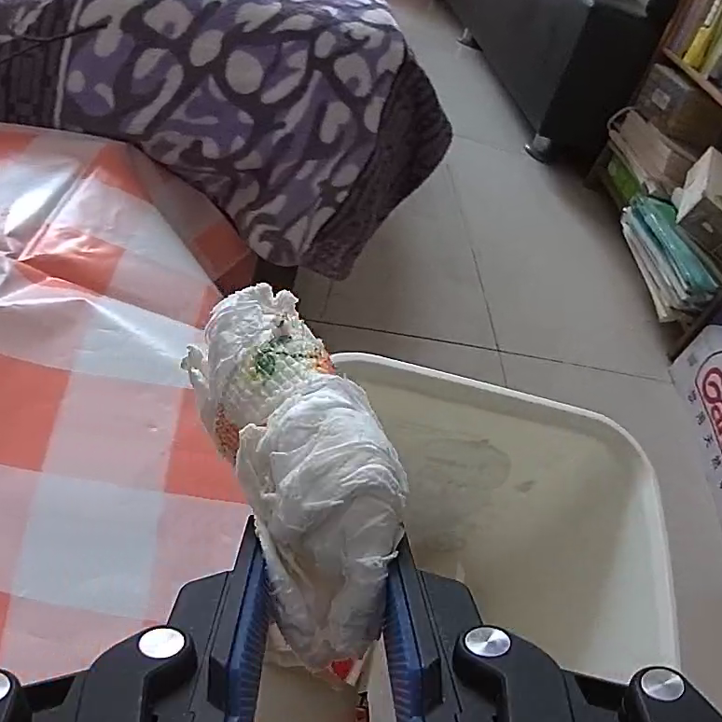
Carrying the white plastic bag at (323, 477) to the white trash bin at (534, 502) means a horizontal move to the right in the frame.
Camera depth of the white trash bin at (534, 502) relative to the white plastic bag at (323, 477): farther.
